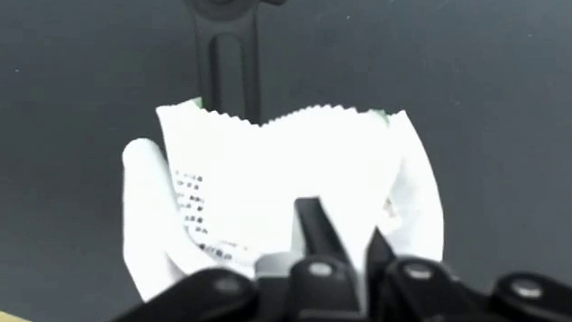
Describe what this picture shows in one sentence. A black robot gripper is in front of a bright white item that looks like a wrapper or packet with small printed marks, against a dark grey surface.
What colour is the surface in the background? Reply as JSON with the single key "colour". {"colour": "dark grey"}
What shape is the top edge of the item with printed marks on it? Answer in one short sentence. Its top edge is jagged, like a row of small teeth.
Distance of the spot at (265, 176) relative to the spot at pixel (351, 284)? Just about 6.1 cm.
